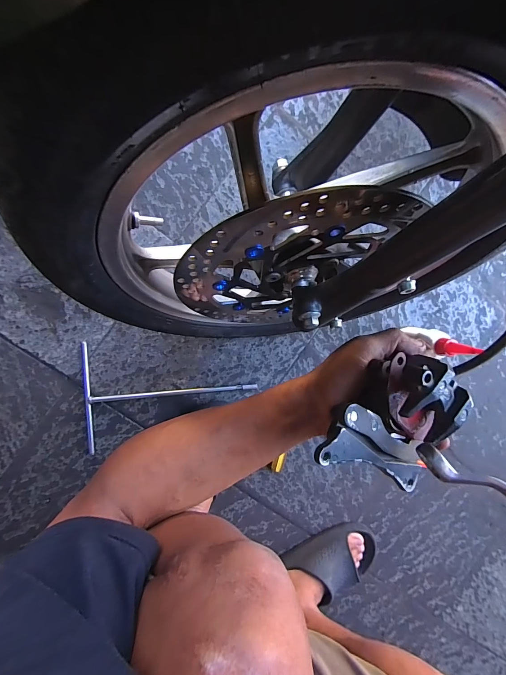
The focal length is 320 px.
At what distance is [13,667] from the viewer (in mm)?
143

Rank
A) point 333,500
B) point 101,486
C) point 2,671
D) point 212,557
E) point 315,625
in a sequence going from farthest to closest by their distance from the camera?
point 333,500 > point 315,625 > point 101,486 > point 212,557 > point 2,671

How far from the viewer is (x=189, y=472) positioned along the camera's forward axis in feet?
0.937

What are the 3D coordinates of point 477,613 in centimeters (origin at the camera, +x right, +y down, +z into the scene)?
(49.7, 61.1, 67.4)

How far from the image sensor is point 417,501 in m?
0.649

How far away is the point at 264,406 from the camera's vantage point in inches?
11.54

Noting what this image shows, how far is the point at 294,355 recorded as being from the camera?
0.595 meters

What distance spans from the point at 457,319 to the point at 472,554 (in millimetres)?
514

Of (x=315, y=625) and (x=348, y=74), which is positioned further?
(x=315, y=625)

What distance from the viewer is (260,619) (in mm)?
176

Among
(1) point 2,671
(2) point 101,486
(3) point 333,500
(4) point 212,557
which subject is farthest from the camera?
(3) point 333,500

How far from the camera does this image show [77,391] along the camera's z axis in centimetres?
55.0

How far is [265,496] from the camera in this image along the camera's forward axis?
0.600m

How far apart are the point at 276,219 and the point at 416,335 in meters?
0.422

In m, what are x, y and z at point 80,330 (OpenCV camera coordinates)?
(-0.296, -0.012, 0.544)

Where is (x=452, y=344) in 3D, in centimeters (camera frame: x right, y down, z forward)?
(30.8, 1.1, 48.4)

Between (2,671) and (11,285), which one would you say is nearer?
(2,671)

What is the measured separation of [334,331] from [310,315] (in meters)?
0.308

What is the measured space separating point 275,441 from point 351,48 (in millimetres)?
273

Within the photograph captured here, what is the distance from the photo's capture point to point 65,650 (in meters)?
0.154

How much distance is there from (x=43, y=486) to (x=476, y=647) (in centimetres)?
98.2

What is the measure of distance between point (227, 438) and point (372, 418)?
0.129m

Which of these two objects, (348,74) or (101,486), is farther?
(101,486)
